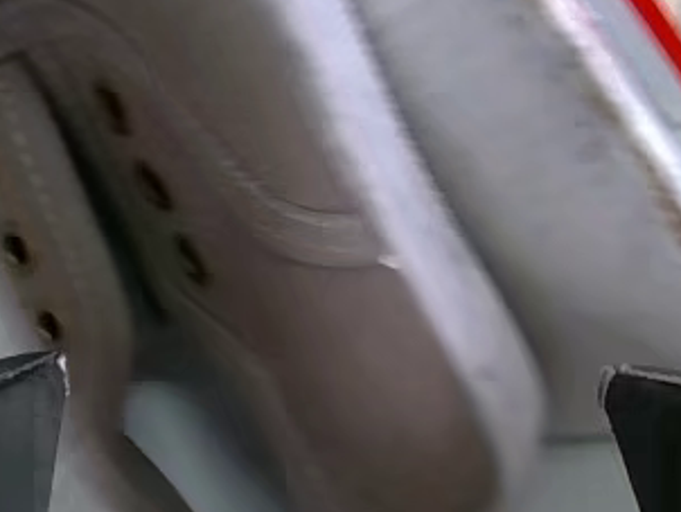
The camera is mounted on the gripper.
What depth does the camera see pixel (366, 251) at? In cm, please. Estimated at 9.9cm.
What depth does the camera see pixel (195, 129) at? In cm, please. Estimated at 10.3cm.
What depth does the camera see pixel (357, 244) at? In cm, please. Estimated at 9.9cm.
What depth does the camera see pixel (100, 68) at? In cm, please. Estimated at 10.7cm.
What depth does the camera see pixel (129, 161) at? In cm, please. Estimated at 11.5cm.
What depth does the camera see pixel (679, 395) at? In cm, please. Estimated at 8.8cm.
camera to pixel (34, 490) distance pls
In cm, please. Close to 8.7cm.
